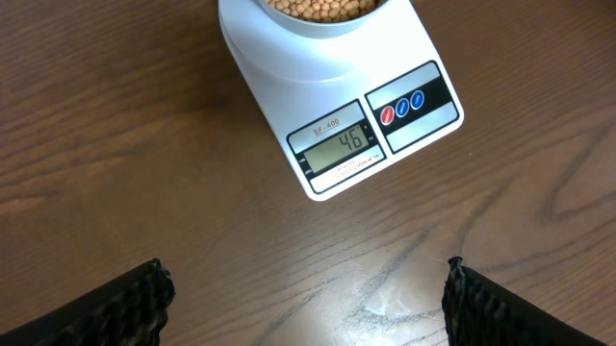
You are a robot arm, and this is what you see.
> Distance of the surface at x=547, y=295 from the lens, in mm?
279 millimeters
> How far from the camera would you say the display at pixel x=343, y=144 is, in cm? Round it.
26 centimeters
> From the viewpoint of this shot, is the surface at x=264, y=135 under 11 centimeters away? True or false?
False
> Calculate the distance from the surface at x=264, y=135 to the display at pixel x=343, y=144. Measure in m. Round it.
0.07 meters
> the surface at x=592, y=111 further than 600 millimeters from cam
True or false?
False
